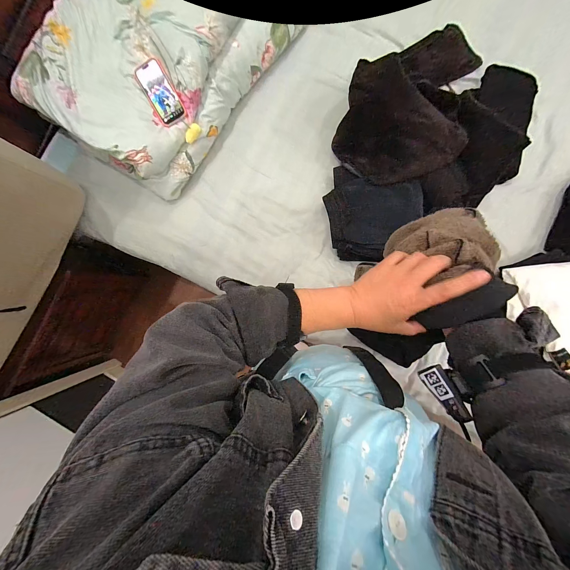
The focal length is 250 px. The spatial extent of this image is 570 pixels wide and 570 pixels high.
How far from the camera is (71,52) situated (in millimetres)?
659

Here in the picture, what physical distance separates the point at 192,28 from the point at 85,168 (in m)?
0.686

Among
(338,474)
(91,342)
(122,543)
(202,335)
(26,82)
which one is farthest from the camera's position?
(91,342)

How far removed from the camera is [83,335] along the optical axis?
42.31 inches

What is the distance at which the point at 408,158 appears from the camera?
0.732 m

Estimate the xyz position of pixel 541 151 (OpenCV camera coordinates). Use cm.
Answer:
(85.1, -44.4, 82.1)

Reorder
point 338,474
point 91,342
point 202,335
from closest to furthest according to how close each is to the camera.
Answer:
point 338,474 < point 202,335 < point 91,342

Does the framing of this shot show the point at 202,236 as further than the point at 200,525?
Yes

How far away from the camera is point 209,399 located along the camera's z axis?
218mm

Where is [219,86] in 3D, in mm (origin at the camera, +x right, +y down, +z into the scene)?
(-202, -613, 766)

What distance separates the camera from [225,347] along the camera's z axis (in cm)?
26.3

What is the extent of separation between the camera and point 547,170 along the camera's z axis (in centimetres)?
82.4

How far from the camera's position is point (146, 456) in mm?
164

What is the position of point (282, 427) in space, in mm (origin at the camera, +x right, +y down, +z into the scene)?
(-2, 116, 202)

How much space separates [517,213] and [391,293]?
86.9 cm

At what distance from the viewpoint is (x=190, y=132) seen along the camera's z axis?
0.744 m

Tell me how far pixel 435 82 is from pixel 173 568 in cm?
124.8

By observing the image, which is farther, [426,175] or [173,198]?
[173,198]

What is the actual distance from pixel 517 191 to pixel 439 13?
66.3cm

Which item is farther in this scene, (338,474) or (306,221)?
(306,221)

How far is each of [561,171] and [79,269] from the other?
176.4cm

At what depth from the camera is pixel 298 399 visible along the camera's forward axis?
252 millimetres

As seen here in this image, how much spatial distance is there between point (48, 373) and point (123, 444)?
1280 millimetres
